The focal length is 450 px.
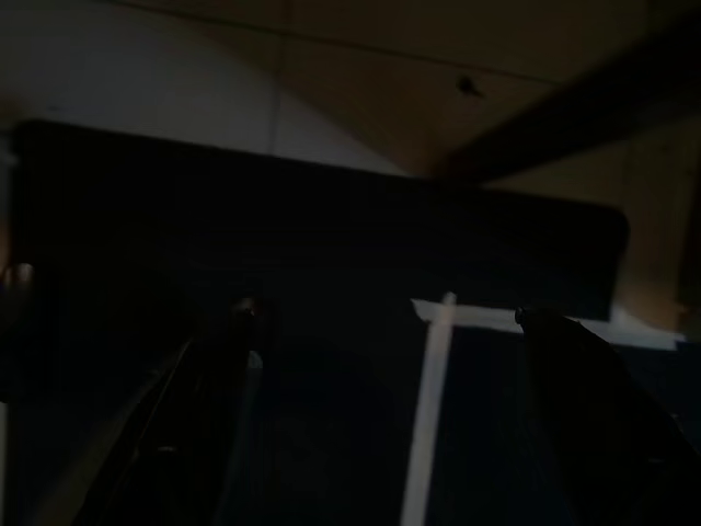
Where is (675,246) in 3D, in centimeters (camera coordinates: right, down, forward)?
(59.5, -2.2, 80.6)

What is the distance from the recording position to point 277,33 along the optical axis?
66.1 cm

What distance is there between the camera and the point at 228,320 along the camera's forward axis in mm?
92

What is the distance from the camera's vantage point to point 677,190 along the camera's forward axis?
32.22 inches

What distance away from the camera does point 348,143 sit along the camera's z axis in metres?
0.67

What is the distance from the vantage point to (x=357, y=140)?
0.68 m

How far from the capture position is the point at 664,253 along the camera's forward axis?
79.9 cm

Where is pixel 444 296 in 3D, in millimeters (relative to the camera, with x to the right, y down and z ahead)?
(136, 56, 648)

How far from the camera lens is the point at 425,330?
0.64 meters

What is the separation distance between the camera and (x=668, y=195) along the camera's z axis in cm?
81.3

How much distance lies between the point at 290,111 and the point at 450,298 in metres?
0.36
